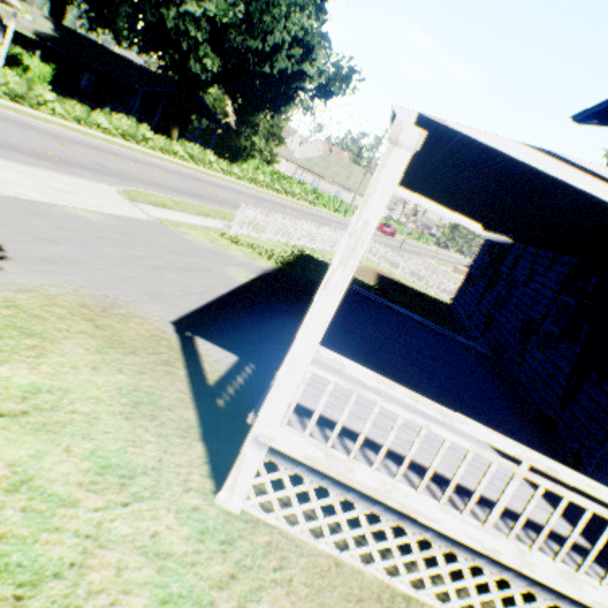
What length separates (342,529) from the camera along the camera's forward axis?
611 centimetres

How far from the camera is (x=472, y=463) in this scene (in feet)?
23.4

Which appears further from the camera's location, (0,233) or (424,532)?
(0,233)

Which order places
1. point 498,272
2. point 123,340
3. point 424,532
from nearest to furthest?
1. point 424,532
2. point 123,340
3. point 498,272

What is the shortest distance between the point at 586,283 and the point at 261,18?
114 ft

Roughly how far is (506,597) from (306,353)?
13.4ft

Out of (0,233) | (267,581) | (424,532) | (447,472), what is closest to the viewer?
(267,581)

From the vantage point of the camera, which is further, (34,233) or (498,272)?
(498,272)

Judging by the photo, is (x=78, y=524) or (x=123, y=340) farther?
(x=123, y=340)

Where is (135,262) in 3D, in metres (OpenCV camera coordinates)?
(-3.82, -0.95, 11.94)

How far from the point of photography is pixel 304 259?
22637 mm

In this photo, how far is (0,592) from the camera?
3.79m

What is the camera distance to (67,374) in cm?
664

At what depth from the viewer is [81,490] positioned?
16.3ft

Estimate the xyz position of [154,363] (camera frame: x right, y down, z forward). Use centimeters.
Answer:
(-223, 88, 791)

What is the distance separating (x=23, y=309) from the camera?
7.70m

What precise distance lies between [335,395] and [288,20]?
1393 inches

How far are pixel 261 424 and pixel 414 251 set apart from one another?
63144 mm

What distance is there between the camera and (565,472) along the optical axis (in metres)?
5.06

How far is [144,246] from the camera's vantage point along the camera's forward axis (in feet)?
44.3

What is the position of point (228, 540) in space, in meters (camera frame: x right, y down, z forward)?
(-0.73, 2.33, 5.18)

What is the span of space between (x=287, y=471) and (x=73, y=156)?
19530 mm

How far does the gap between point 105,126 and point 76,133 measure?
5.47m
